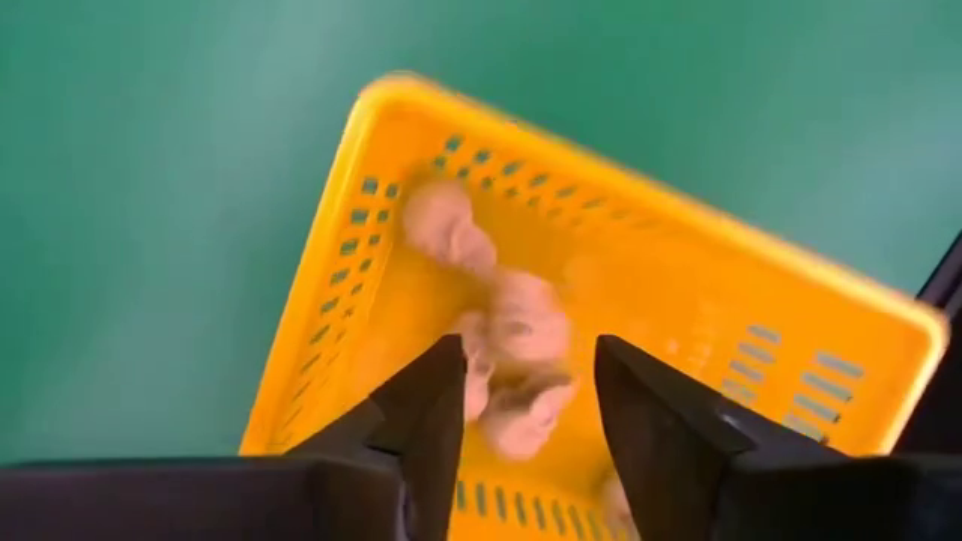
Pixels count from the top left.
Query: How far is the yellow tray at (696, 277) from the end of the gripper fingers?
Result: 7.5 centimeters, roughly.
